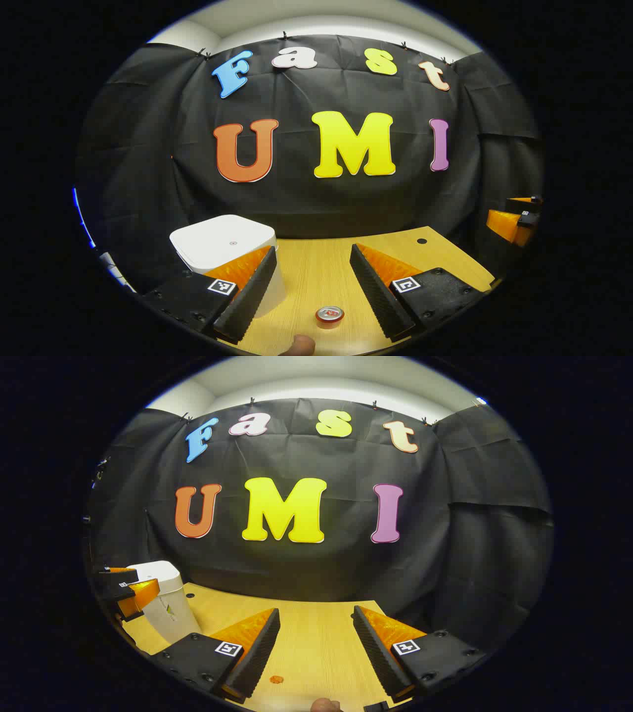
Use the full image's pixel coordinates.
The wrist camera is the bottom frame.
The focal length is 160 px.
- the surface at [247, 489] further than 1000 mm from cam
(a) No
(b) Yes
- a
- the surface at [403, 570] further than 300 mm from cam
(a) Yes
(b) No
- a
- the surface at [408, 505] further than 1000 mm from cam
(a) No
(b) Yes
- a
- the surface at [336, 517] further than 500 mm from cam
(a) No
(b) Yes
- b
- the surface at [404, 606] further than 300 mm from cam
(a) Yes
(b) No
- a
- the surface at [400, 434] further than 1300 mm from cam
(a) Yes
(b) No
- b
